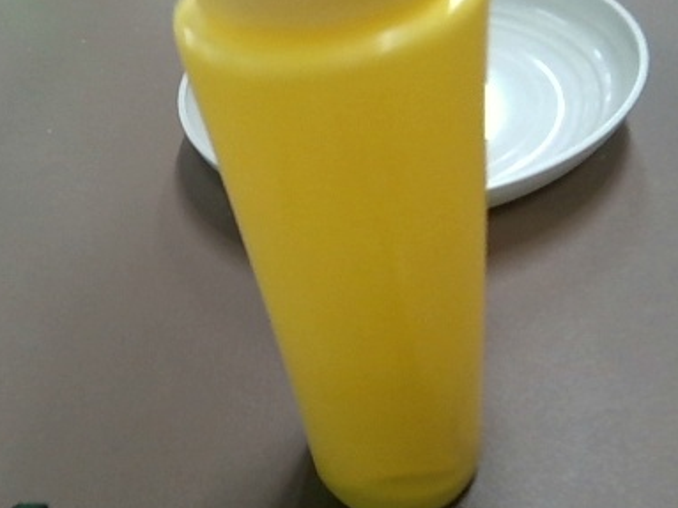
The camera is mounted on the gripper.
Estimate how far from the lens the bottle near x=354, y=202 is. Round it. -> 0.10 m
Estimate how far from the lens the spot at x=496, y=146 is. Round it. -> 0.28 m
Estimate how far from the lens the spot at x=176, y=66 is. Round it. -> 0.38 m
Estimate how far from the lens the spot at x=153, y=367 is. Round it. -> 0.23 m
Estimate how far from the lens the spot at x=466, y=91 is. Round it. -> 0.10 m
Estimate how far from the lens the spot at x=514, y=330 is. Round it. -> 0.22 m
